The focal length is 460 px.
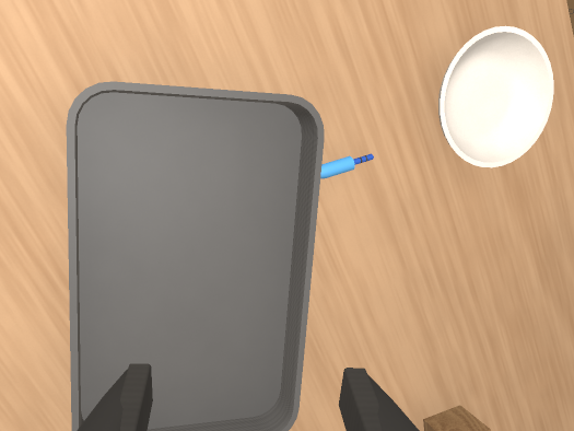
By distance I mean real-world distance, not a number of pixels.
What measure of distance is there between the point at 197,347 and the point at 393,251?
0.134 meters

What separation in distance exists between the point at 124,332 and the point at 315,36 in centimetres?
19.0

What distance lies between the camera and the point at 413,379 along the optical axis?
12.85 inches

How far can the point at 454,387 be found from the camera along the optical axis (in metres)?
0.342

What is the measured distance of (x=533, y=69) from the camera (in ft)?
0.968

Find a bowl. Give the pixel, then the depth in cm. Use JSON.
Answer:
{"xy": [496, 96], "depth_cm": 29.9}

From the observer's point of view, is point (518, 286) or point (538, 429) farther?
point (538, 429)

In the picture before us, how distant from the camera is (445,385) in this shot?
33.8 centimetres

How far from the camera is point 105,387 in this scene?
0.243 meters

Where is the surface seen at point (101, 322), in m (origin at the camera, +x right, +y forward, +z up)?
(-0.099, 0.235, -0.057)

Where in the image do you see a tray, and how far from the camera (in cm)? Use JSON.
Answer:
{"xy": [192, 256], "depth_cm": 24.7}

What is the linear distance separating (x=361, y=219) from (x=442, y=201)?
5.7cm

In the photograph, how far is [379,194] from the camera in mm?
287

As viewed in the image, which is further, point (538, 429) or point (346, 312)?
point (538, 429)

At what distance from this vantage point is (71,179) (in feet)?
0.649

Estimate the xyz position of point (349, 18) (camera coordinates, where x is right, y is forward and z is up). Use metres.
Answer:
(0.033, 0.258, 0.107)

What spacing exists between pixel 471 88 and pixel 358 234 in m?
0.109

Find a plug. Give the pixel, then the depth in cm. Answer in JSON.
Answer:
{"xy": [342, 165], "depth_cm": 26.5}

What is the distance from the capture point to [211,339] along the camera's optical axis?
26.1 cm

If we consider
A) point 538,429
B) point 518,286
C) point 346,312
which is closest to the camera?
point 346,312
